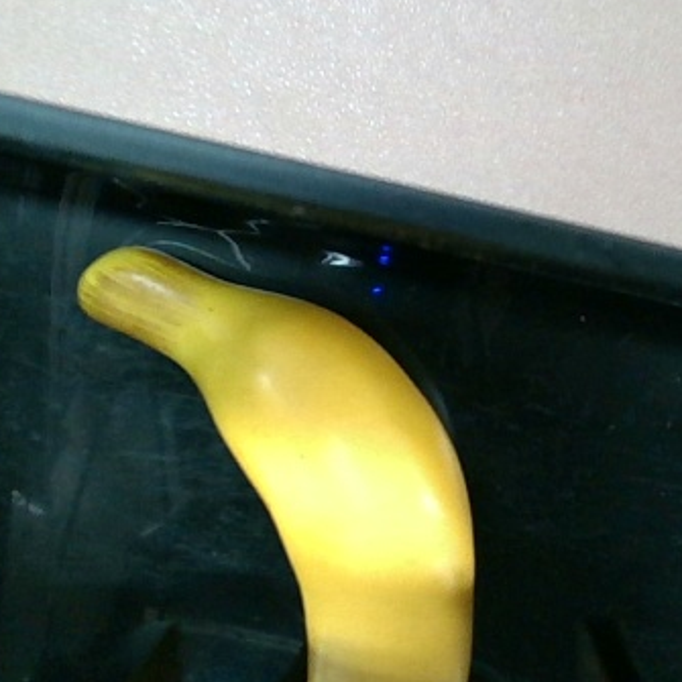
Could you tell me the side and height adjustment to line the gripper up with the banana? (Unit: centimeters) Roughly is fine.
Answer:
Left: 1 centimetre, up: 4 centimetres
